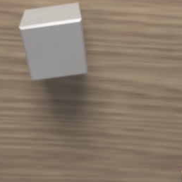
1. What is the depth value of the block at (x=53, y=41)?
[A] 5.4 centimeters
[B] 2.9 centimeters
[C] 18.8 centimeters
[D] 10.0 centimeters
C
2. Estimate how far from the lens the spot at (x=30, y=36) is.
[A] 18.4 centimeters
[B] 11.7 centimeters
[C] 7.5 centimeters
A
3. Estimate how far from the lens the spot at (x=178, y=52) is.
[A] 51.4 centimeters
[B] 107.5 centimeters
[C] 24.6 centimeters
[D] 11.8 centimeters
C
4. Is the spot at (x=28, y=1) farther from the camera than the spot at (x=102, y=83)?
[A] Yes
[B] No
B
